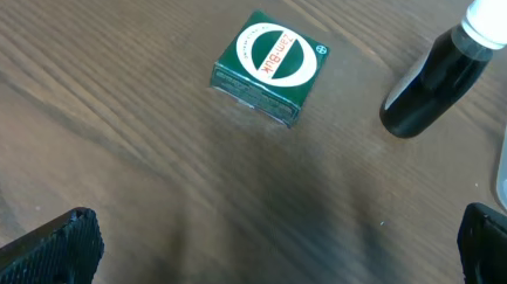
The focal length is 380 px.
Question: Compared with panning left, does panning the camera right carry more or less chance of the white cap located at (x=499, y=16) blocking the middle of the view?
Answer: more

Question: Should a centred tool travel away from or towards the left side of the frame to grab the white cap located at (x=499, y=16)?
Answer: away from

